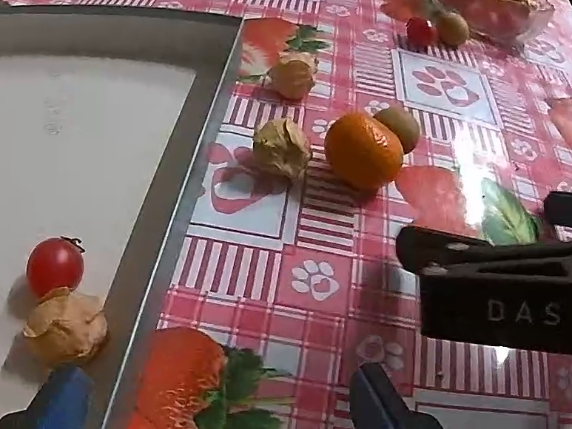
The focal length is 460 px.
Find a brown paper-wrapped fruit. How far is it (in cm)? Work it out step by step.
Position in the image: (281, 149)
Endpoints: (253, 137), (310, 155)
Apparent size = √((310 − 253)² + (155 − 137)²) = 60 px
True size ≈ 2.7 cm
Depth = focal length × true size ÷ apparent size = 460 × 2.7 ÷ 60 = 20.7 cm
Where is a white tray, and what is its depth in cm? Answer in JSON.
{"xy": [27, 126], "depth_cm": 23.1}
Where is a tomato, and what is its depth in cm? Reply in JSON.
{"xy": [55, 262], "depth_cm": 15.9}
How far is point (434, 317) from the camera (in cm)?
11.8
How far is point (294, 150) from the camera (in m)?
0.20
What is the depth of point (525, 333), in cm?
9.9
